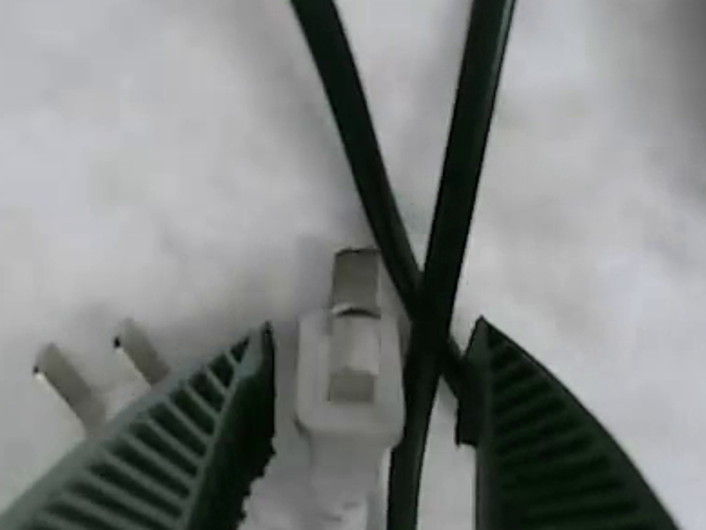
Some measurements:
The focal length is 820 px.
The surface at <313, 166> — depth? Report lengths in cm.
11.4 cm.
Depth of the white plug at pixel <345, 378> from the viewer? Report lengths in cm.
10.7 cm.
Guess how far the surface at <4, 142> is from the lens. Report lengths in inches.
4.3 in.
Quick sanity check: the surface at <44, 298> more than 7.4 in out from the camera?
No.
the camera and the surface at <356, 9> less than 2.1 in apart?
No.
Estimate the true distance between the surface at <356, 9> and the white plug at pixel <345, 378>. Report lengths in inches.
1.9 in.
